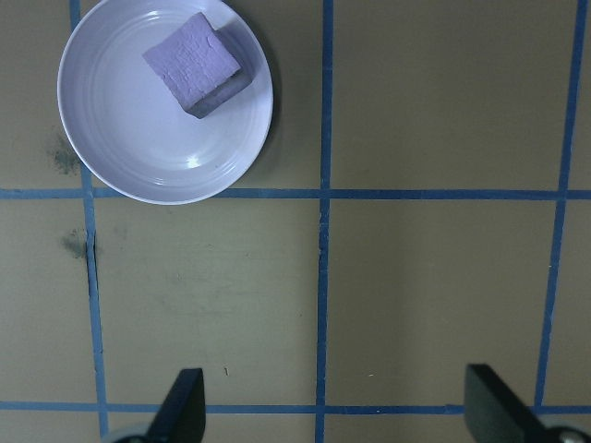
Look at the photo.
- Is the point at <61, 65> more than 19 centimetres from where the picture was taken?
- Yes.
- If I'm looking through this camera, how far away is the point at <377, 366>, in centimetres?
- 45.7 centimetres.
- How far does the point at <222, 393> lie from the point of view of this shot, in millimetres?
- 462 millimetres.
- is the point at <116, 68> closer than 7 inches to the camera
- No.
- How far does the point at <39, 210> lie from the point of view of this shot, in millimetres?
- 430 millimetres.
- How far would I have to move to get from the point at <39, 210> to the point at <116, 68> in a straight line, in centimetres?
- 16.4 centimetres.
